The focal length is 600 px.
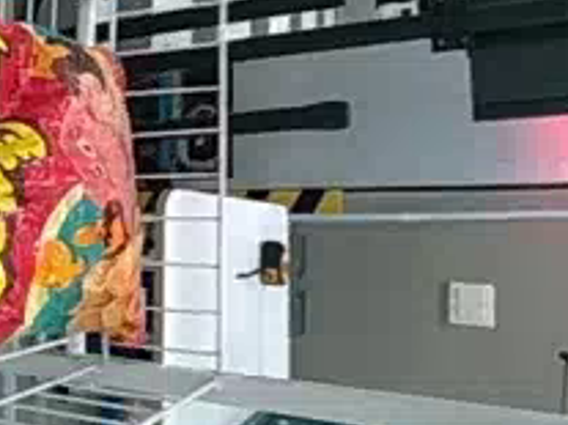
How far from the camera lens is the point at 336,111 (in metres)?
1.551

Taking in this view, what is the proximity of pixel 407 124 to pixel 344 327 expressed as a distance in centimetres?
65.9

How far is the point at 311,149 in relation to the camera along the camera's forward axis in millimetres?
2011

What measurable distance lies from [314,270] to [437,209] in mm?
414

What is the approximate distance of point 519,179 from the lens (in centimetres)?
184.5

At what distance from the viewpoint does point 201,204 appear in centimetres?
86.5

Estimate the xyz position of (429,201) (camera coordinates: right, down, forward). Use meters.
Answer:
(0.427, -0.037, 1.914)

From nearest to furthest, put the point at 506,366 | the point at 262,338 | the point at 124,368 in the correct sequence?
the point at 124,368 → the point at 262,338 → the point at 506,366

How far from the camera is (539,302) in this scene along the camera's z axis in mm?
1780

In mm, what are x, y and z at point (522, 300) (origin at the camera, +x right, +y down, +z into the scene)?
(638, 236, 1791)

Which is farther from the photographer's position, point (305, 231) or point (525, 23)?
point (305, 231)

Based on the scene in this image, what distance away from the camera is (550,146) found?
5.996ft

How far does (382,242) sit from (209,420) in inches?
43.72

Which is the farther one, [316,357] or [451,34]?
[316,357]

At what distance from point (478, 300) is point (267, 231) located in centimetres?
89.8

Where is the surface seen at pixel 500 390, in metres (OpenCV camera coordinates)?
(0.575, 0.483, 1.784)

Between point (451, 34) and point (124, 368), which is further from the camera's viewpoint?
point (451, 34)

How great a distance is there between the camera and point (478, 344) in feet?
5.929

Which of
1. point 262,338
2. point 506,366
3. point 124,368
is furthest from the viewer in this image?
point 506,366

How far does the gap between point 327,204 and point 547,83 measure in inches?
33.43

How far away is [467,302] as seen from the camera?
1821mm

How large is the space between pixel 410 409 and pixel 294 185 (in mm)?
1707

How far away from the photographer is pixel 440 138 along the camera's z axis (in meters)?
1.910
